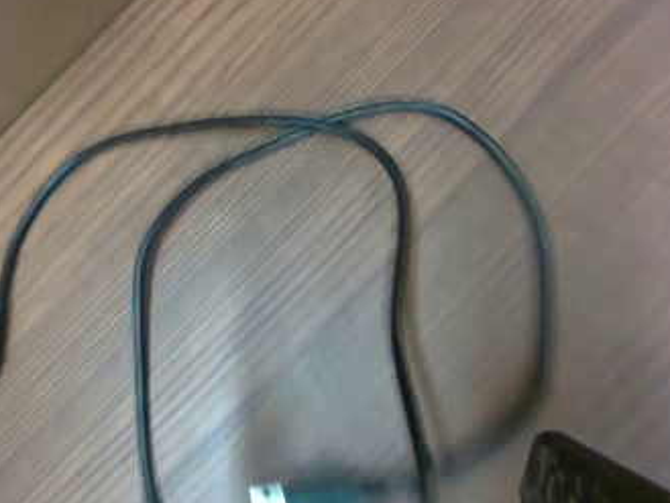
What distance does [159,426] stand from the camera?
0.855ft

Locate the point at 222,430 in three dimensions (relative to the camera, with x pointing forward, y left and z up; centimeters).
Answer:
(25.9, 4.4, -7.0)

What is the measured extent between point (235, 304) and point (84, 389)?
0.243 ft

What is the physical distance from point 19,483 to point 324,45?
0.746 ft

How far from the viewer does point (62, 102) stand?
294mm

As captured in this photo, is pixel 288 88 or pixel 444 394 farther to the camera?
pixel 288 88

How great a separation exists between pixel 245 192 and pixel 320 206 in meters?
0.032

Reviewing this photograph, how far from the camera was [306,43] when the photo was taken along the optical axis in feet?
0.944

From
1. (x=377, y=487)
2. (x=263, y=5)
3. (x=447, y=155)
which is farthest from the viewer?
(x=263, y=5)

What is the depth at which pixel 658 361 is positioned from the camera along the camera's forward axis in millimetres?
252

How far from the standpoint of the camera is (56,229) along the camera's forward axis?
0.923ft

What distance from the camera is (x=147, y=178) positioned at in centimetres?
28.2

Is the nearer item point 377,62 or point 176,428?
point 176,428

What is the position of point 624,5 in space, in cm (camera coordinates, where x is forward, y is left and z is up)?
(27.8, -11.1, 9.7)

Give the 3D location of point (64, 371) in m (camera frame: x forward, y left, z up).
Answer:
(0.268, 0.115, -0.052)

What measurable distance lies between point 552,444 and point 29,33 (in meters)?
0.264

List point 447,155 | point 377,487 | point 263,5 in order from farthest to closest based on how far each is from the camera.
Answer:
point 263,5
point 447,155
point 377,487

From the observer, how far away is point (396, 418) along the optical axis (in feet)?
0.836

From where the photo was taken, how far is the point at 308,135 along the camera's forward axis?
27.9 cm

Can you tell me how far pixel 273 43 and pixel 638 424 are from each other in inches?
7.91

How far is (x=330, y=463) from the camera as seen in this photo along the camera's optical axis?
253 millimetres

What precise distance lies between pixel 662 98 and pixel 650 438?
0.123 meters

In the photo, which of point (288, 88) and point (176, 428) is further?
point (288, 88)
